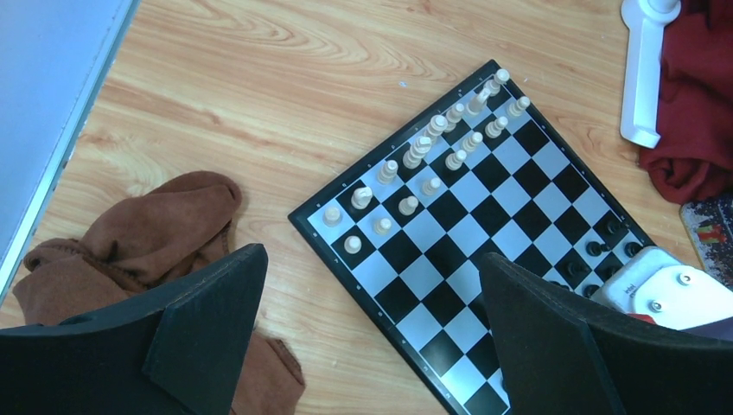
Q: need to line the fingers up with the black-and-white checkered board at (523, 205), which way, left or right?
(1) left (2) right
A: 2
Q: Teleop check — nudging the hand 16 cm forward, would it still be short of the brown cloth at (154, 239)?
(1) Yes (2) No
A: 2
Q: gripper has to go right for the brown cloth at (154, 239)?
(1) No (2) Yes
A: 1
